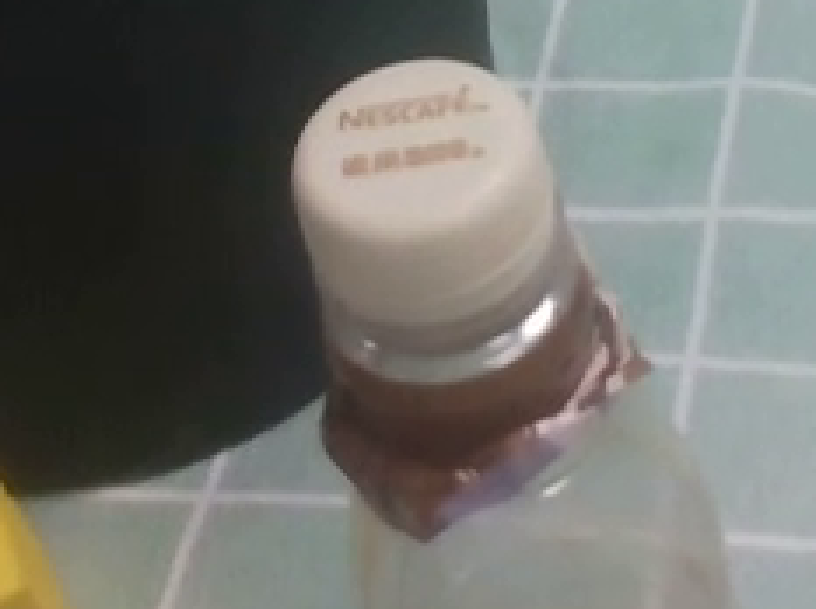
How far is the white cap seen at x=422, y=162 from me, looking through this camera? 0.310 meters
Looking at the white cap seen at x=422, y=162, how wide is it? 0.037 meters
